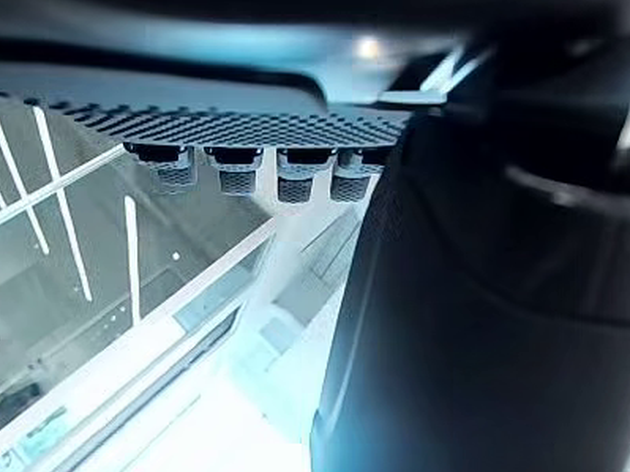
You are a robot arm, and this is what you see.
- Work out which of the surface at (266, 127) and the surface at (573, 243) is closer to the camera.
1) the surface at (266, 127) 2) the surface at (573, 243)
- 2)
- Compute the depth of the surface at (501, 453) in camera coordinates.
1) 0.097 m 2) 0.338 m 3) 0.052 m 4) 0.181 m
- 3)
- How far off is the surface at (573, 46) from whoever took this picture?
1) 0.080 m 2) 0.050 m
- 2)
